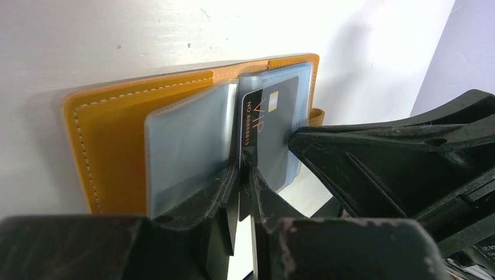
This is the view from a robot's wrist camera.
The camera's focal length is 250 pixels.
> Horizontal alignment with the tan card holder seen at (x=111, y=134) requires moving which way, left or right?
left
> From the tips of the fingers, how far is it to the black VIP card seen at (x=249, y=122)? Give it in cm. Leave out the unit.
3.2
